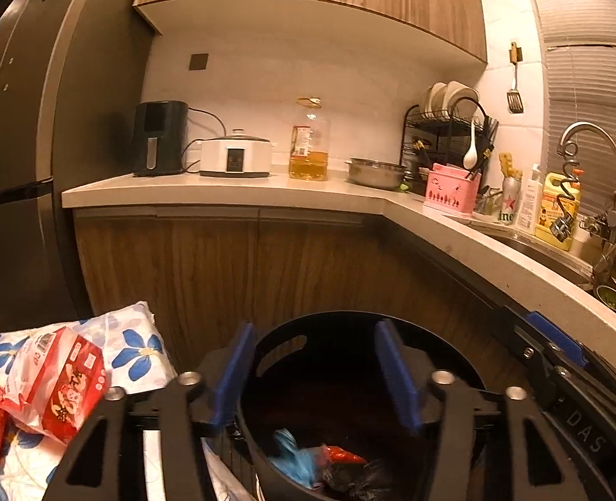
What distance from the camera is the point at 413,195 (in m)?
1.055

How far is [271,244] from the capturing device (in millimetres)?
720

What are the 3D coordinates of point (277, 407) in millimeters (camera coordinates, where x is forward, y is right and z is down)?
(275, -38, 187)

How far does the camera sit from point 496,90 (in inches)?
30.54

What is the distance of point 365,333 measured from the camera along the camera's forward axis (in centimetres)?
29.7

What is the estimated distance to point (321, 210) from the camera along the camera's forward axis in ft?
2.339

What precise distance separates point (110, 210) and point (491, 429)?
84.5 cm

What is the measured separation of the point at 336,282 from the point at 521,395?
73.9 cm

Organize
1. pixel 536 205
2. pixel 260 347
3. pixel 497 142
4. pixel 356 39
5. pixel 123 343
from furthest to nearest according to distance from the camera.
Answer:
1. pixel 356 39
2. pixel 497 142
3. pixel 536 205
4. pixel 123 343
5. pixel 260 347

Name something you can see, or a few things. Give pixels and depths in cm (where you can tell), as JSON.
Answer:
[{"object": "black round trash bin", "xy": [269, 350], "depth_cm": 24.6}, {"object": "flowered cloth", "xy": [136, 347], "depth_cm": 28.8}, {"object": "blue glove", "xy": [295, 458]}, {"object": "air fryer", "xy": [158, 138], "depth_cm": 80.8}, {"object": "red wrapper", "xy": [343, 453], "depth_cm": 31.4}]

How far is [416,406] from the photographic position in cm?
6.8

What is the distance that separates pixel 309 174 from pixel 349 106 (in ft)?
1.522

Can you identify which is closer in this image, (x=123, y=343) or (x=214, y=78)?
(x=123, y=343)

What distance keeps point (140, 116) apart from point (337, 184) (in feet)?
2.669

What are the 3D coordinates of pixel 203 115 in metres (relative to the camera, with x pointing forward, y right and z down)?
(1.020, -0.474, -0.612)

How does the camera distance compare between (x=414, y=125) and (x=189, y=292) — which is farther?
(x=414, y=125)

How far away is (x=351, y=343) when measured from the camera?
0.993 feet

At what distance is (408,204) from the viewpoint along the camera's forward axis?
671 millimetres
